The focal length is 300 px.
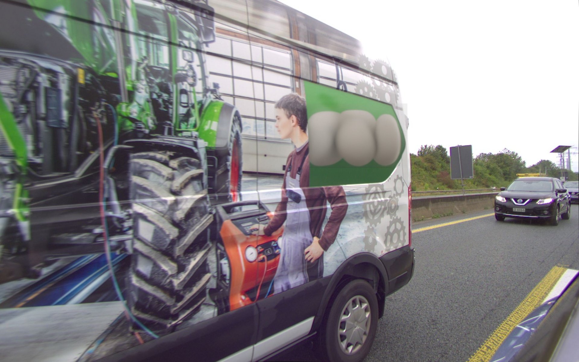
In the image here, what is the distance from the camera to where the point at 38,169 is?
1.06 m

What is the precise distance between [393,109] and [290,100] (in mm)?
1353

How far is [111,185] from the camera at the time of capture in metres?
1.25

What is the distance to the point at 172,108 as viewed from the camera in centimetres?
149

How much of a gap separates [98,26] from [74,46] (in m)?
0.17

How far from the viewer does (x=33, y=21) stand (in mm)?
1122

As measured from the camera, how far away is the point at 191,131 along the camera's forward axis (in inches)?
53.6

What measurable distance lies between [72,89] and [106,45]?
246 millimetres

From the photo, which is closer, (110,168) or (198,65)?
(110,168)

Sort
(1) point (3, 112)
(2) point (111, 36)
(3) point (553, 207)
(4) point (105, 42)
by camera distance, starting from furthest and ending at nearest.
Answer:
(3) point (553, 207) → (2) point (111, 36) → (4) point (105, 42) → (1) point (3, 112)

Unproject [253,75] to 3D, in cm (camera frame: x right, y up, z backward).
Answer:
(-17, 51, -157)

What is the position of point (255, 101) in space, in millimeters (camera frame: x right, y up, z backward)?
(-155, 382, -1555)

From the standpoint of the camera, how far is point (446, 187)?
6097 cm

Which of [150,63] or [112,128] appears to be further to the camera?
[150,63]

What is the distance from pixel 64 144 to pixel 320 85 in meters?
1.38

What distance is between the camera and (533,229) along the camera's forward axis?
904 cm

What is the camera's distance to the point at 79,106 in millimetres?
1121

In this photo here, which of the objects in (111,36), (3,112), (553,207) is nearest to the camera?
(3,112)

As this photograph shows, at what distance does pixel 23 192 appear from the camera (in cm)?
105

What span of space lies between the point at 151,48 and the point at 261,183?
89 centimetres

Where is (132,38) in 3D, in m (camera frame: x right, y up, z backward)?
(-0.70, 0.61, -1.37)

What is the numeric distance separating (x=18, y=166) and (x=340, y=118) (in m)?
1.86

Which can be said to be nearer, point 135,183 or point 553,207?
point 135,183
